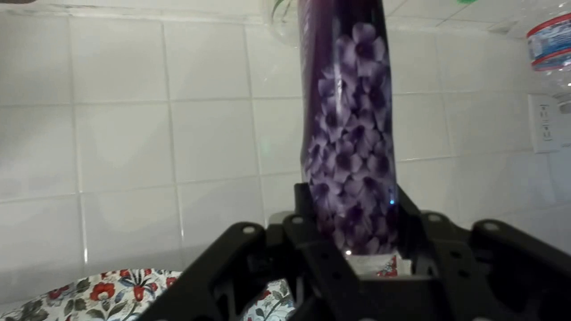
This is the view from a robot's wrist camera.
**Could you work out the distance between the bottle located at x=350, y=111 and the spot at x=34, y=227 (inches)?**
16.3 inches

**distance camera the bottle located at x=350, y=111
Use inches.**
5.3 inches

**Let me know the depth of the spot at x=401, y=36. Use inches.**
21.3 inches

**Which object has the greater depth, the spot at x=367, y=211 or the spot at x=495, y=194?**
The spot at x=495, y=194

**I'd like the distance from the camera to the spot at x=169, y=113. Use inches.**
16.9 inches

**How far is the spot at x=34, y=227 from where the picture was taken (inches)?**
14.9 inches

